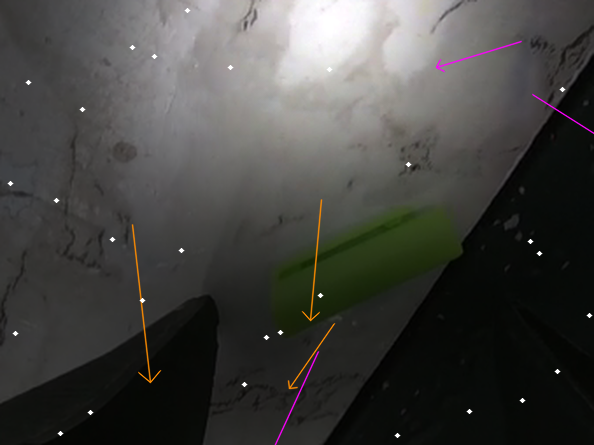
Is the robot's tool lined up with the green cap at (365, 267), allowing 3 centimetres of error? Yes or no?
yes
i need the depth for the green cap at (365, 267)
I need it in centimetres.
14.3
